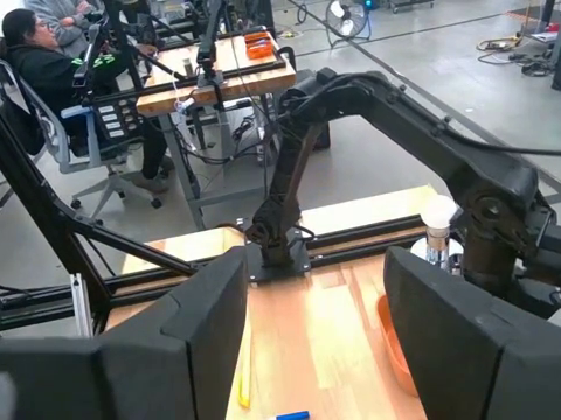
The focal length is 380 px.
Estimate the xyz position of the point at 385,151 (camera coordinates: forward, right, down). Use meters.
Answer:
(2.645, 0.733, -0.415)

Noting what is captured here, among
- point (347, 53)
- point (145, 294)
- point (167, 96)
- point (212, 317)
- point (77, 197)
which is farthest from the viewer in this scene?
point (347, 53)

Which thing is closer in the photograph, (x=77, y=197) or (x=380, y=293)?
(x=380, y=293)

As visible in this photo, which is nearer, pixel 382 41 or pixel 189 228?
pixel 189 228

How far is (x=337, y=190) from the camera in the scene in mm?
2337

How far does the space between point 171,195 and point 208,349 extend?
2577 mm

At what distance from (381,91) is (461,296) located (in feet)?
1.32

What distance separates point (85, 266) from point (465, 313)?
733mm

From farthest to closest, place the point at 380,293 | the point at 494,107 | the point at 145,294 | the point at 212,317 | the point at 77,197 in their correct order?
the point at 494,107
the point at 77,197
the point at 145,294
the point at 380,293
the point at 212,317

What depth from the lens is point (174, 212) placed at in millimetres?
2367

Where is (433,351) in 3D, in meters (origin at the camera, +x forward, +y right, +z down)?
(0.080, 0.032, 0.030)

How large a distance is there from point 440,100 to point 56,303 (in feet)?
10.65

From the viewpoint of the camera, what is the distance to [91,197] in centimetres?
265.3

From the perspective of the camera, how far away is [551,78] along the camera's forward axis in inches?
128.67

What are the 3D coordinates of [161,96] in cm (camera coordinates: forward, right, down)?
(173.6, -55.4, -53.2)

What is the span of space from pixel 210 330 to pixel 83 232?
2.146 ft

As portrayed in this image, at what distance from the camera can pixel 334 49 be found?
15.202 ft

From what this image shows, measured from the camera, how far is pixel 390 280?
0.10m

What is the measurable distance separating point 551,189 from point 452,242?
1.82m

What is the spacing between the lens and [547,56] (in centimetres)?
342.1

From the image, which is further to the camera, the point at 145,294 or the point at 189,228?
the point at 189,228

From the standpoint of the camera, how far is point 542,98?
9.796 feet

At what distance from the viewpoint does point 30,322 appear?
73.5 cm
